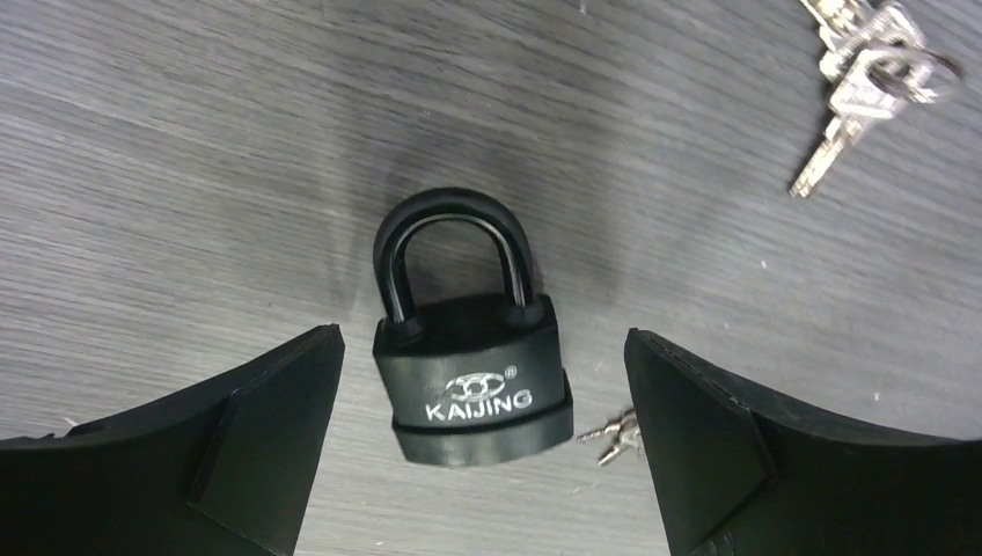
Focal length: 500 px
in this photo, which way does the black padlock at [464, 352] have to slide to end up at the key at [860, 103]: right or left? -> right
Down or up in the picture: which way must the black padlock at [464, 352] go to end up at the key at [860, 103]? -> up
In this gripper camera view, is the black padlock at [464, 352] too wide to fit between fingers that open to 20 mm? (Y/N) -> Y
